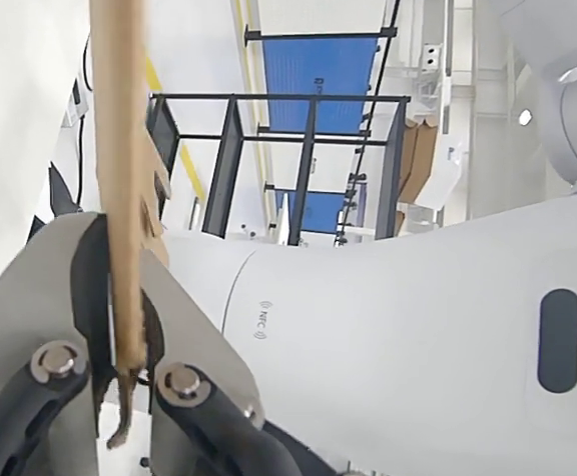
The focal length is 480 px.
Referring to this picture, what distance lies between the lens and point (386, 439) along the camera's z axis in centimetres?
43.8

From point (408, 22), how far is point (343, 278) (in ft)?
15.440

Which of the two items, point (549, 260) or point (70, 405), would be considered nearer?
point (70, 405)

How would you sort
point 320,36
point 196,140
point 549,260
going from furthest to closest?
point 320,36, point 196,140, point 549,260

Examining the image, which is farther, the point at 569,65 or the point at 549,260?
the point at 569,65

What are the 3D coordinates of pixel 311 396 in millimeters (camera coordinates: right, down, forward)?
(21, 147, 468)

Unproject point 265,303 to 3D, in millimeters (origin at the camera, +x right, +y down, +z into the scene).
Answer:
(-22, 66, 497)

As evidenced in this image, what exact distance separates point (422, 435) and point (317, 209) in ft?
14.167

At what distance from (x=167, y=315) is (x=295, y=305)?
0.393 metres

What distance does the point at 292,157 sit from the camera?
184.25 inches

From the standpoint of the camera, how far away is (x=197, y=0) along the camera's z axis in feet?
9.065

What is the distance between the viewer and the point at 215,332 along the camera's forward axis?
0.103 meters

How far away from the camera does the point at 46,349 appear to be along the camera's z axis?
8.2 cm

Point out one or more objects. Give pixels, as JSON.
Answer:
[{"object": "carton", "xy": [116, 21]}]

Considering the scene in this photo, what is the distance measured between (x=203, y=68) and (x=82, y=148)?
1.606 m

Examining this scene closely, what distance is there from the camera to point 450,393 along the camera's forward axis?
1.338ft

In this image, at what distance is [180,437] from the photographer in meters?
0.082

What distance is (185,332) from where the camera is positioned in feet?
0.328
